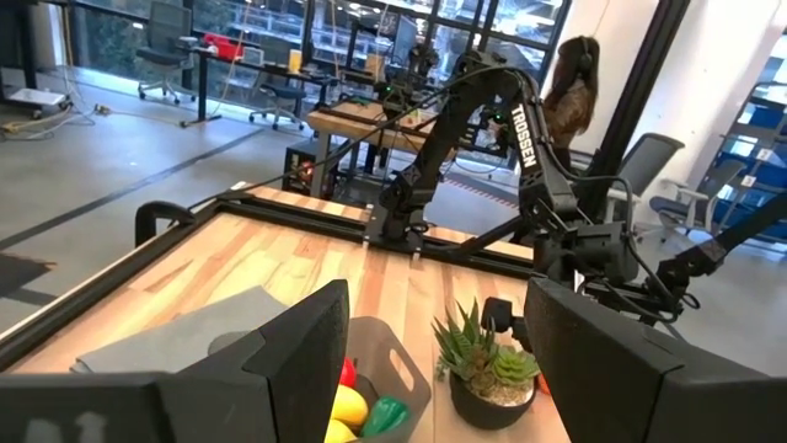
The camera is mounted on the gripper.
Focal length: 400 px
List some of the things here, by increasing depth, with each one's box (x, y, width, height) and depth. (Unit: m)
green bell pepper: [362, 396, 47, 41], 0.394 m
potted succulent plant: [433, 303, 107, 126], 0.441 m
gray cloth: [71, 288, 216, 85], 0.459 m
gray bin: [346, 316, 86, 127], 0.484 m
wooden workbench: [11, 188, 557, 255], 0.685 m
wooden workbench: [306, 102, 128, 95], 2.041 m
office chair: [605, 133, 80, 90], 2.388 m
office chair: [642, 160, 103, 82], 3.855 m
red box: [204, 34, 39, 26], 4.159 m
black desk: [181, 48, 157, 80], 4.178 m
office chair: [136, 1, 58, 104], 4.214 m
office chair: [248, 42, 58, 88], 4.526 m

